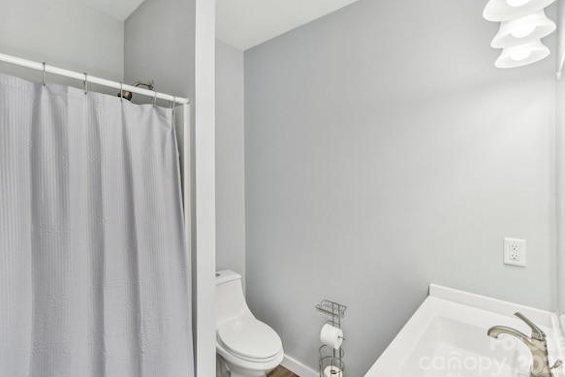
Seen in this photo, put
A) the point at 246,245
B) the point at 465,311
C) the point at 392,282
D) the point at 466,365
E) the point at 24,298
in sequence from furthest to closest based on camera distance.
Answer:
the point at 246,245 > the point at 392,282 > the point at 465,311 > the point at 466,365 > the point at 24,298

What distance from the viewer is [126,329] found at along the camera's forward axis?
3.84 ft

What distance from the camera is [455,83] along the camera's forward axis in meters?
1.39

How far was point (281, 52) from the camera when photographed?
7.05 feet

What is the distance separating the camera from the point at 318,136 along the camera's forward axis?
6.37 ft

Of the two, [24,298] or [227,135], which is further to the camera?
[227,135]

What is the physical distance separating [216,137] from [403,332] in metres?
1.80

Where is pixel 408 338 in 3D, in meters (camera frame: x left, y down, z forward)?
(-0.47, 0.57, 1.06)

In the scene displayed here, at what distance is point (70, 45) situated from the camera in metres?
1.69

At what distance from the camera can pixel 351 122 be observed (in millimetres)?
1785

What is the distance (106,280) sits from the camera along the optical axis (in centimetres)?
112

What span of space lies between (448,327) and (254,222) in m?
1.52

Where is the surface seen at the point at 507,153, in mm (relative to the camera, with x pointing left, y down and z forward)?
(-1023, -160, 1270)

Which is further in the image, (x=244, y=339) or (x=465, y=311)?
(x=244, y=339)

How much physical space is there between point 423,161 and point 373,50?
0.74 m

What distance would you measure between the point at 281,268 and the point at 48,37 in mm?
2128

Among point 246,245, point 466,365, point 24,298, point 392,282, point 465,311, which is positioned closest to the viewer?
point 24,298

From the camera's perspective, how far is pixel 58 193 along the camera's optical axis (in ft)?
3.36

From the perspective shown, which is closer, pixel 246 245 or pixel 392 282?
pixel 392 282

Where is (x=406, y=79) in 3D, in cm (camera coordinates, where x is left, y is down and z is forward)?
(-70, -61, 156)

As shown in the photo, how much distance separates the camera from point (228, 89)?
232 centimetres

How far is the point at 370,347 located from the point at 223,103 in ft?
6.72

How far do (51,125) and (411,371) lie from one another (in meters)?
1.49
